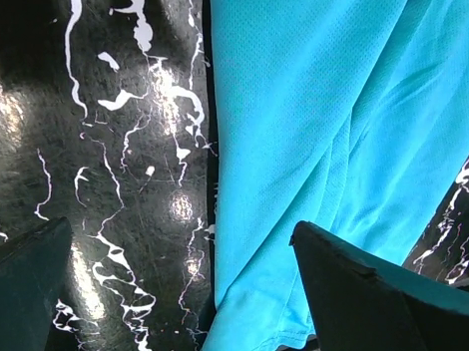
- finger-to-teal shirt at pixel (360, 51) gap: 12.0cm
